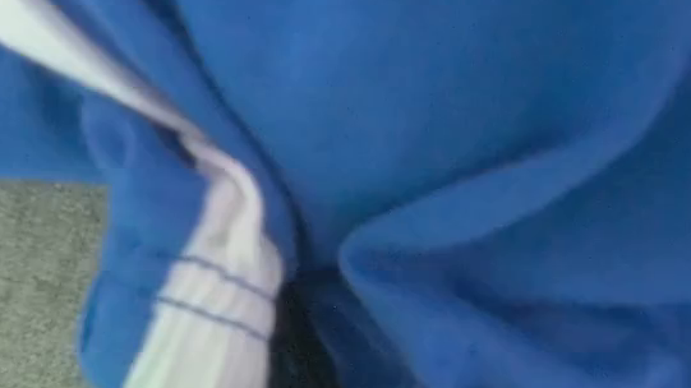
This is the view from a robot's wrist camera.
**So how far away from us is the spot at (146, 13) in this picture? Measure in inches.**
2.9 inches.

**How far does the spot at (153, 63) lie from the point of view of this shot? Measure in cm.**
7.5 centimetres.

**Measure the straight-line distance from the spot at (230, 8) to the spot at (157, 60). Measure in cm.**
1.1 centimetres.

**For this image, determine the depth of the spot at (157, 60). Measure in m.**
0.075 metres.

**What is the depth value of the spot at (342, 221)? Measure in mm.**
86 millimetres.

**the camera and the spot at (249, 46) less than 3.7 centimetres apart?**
Nope.

